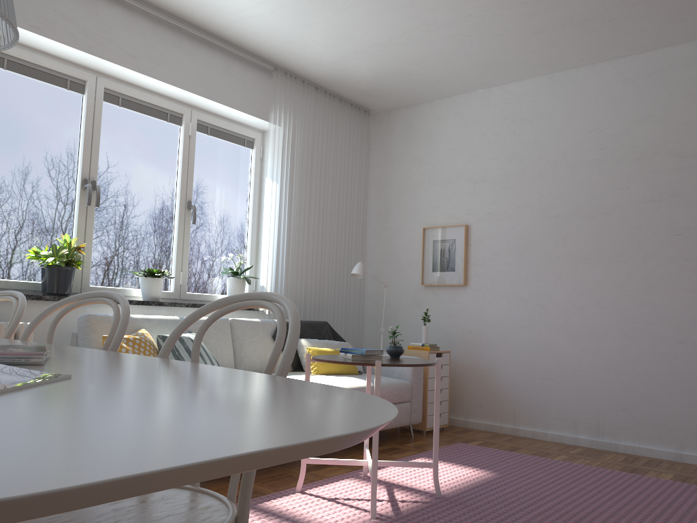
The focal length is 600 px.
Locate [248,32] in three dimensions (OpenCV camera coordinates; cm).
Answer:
(-73, -173, 437)

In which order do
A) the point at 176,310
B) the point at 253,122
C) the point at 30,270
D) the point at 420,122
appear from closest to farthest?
the point at 30,270 → the point at 176,310 → the point at 253,122 → the point at 420,122

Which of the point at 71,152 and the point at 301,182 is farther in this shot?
the point at 301,182

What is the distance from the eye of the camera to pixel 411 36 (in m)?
4.33

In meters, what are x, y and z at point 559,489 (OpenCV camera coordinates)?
(1.12, 1.16, 3.21)

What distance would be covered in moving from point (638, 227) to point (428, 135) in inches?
80.5

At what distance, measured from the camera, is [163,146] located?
175 inches

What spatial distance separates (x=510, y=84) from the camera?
5097mm

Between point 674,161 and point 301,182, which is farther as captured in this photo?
point 301,182

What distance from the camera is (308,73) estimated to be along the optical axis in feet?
16.7

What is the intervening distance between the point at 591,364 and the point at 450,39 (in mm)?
2597

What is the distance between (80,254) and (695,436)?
4232 mm

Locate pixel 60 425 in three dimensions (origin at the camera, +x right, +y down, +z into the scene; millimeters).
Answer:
(-233, 124, 488)

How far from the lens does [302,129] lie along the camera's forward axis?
513 centimetres

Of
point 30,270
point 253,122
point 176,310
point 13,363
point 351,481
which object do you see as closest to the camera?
point 13,363

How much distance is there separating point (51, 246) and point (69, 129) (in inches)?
33.4

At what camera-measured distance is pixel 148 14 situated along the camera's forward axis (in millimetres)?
4088

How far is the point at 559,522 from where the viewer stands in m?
2.66

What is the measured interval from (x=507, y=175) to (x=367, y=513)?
10.7 feet

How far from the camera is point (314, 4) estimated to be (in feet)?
12.9

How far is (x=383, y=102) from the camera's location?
18.6 ft

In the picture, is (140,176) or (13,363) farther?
(140,176)

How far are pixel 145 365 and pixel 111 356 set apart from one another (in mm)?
211
